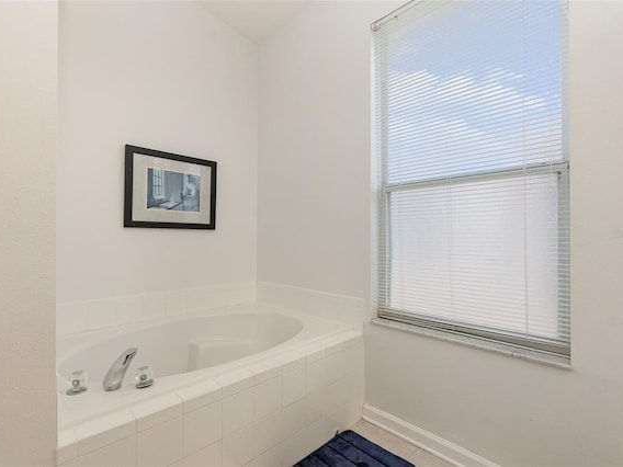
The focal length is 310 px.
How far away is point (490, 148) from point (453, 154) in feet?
0.54

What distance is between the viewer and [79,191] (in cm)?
173

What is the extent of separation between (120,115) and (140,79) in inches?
11.4

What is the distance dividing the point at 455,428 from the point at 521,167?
48.3 inches

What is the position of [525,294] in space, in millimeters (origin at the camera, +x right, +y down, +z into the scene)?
(902, 257, 1357)

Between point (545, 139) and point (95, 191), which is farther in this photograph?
point (95, 191)

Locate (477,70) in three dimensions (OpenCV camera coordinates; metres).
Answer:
(0.78, -0.77, 1.50)

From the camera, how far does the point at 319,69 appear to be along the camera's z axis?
2157mm

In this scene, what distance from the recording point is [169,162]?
6.76 feet

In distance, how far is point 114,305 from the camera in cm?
185

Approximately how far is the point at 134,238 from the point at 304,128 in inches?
53.3

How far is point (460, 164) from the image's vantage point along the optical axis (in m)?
1.56

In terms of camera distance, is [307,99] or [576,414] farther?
[307,99]

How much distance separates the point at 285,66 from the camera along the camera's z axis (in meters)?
2.41

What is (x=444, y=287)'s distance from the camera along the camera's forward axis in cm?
160

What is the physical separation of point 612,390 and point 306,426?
3.89ft

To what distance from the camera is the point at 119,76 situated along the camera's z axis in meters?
1.87

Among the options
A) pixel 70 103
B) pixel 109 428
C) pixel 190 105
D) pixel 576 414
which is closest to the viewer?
pixel 109 428

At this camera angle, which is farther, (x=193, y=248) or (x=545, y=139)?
(x=193, y=248)

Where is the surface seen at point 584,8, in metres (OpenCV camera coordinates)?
(1.00, -0.83, 1.19)

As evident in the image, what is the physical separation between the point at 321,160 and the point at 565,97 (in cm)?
126

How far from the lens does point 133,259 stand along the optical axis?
1932 mm

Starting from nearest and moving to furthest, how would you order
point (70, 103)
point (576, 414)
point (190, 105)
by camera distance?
1. point (576, 414)
2. point (70, 103)
3. point (190, 105)
